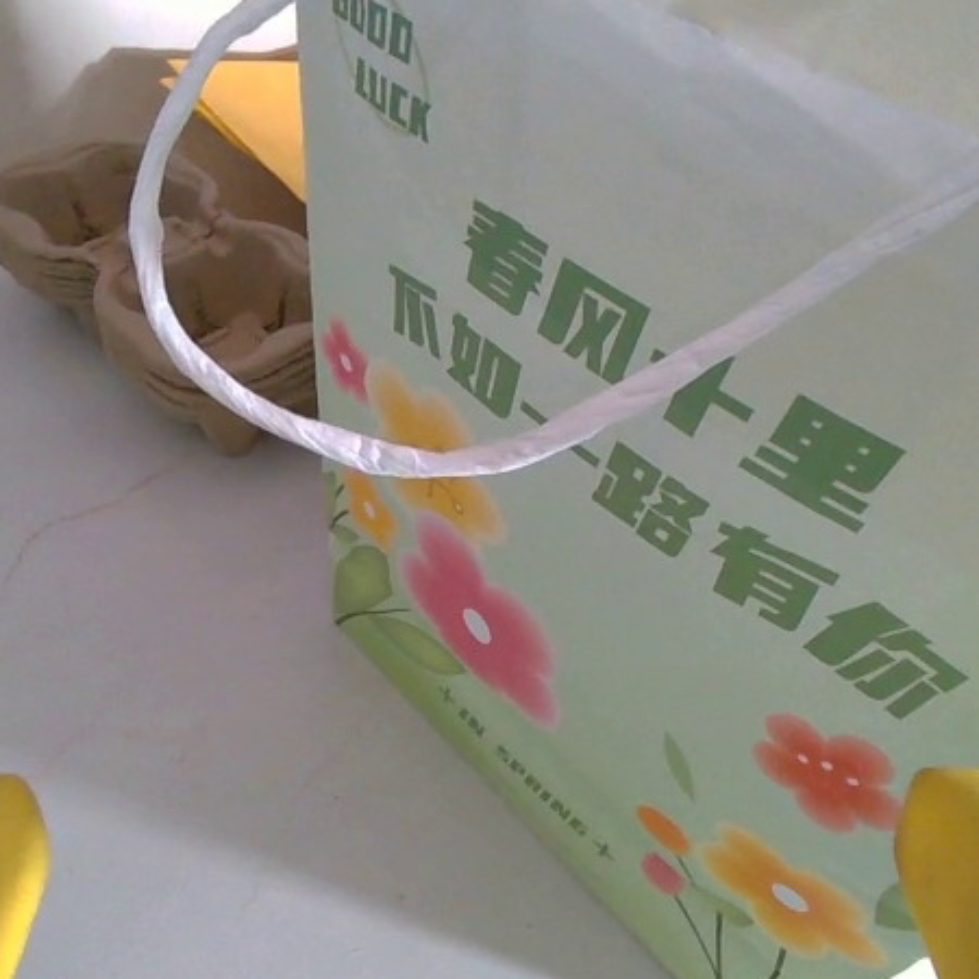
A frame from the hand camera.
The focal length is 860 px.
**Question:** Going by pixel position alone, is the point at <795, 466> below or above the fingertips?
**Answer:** The point at <795, 466> appears above the fingertips in the photo.

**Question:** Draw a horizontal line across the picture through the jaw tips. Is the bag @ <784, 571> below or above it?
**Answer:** The bag @ <784, 571> appears above the jaw tips in the picture.

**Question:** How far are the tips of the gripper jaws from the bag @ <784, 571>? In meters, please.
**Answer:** Estimated at 0.078 m.

